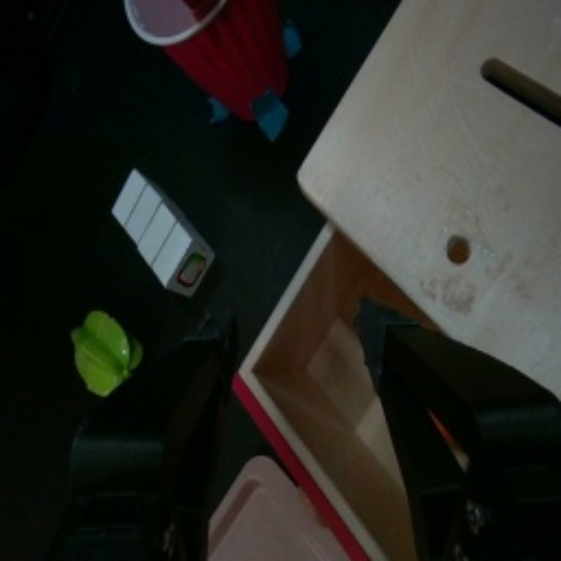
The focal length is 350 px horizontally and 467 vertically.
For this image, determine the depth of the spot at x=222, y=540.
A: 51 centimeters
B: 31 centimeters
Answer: B
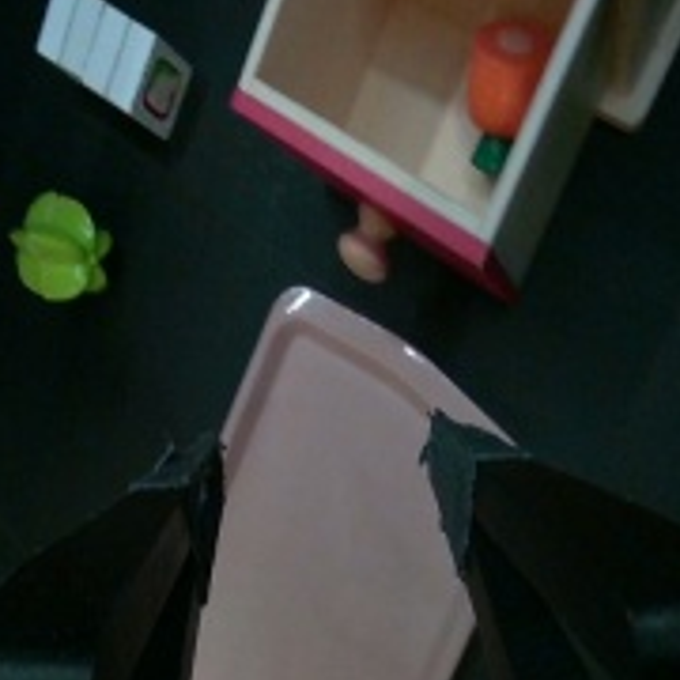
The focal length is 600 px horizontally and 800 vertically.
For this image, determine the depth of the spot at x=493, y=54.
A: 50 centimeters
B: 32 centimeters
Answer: B
